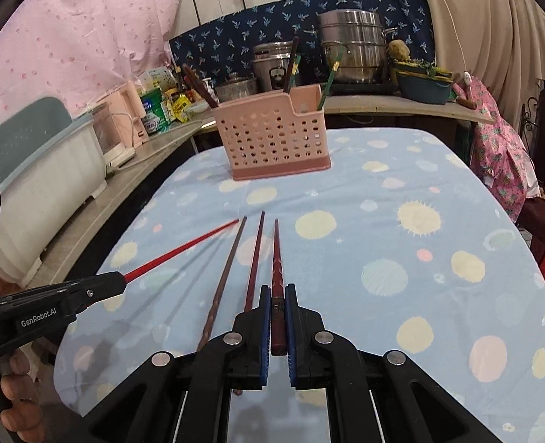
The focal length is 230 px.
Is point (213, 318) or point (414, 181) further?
point (414, 181)

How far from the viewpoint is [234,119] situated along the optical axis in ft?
1.185

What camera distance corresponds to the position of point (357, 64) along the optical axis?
681 mm

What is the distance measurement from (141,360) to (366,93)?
99.6 cm

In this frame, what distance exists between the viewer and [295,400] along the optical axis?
14.1 cm

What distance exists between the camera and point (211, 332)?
0.205 meters

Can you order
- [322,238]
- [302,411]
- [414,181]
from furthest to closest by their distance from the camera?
[414,181], [322,238], [302,411]

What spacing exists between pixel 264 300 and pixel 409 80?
89.0cm

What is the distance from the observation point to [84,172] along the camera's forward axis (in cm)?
37.0

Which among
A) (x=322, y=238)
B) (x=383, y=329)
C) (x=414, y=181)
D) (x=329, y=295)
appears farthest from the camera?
(x=414, y=181)

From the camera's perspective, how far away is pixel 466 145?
0.661 meters

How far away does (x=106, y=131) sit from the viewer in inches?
24.38

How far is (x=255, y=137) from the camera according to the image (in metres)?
0.376

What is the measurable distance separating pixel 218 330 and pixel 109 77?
1039 millimetres

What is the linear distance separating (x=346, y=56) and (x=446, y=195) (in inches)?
27.57

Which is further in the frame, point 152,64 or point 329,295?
point 152,64

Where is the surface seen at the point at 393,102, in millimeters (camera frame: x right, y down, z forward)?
(404, -411, 638)

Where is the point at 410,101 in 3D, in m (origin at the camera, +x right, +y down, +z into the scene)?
(0.489, -0.443, 0.651)

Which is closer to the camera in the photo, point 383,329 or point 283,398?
point 283,398

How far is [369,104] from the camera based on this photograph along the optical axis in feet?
2.028

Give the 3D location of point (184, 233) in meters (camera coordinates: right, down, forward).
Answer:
(-0.136, 0.017, 0.342)

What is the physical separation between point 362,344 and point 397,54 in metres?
1.081

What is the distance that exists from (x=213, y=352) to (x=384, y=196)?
0.310 meters
